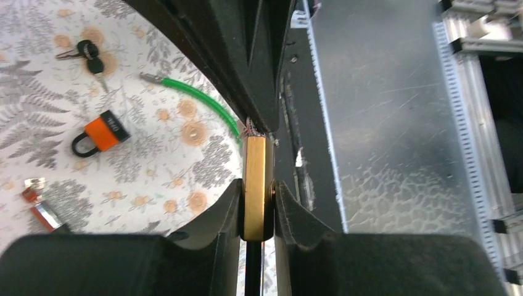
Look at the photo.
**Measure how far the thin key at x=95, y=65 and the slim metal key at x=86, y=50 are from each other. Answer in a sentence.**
The vector from the thin key at x=95, y=65 to the slim metal key at x=86, y=50 has a length of 2.1cm.

